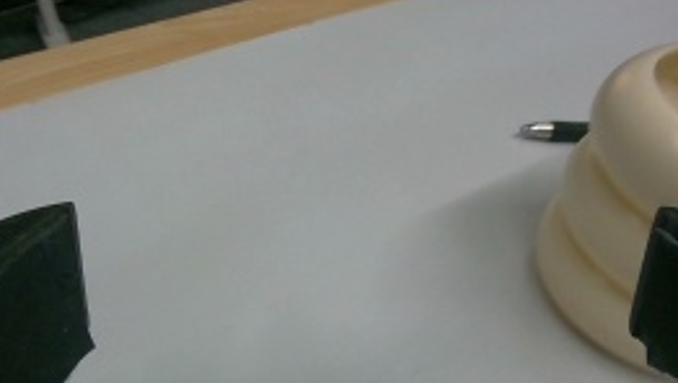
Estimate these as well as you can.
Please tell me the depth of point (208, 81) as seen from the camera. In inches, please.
14.2 inches
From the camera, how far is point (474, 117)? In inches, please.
13.7 inches
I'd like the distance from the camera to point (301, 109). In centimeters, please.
34.2 centimeters
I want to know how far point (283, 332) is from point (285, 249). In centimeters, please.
4.4 centimeters
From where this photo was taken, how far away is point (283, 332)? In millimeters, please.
228 millimeters
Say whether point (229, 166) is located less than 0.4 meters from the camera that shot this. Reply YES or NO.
YES
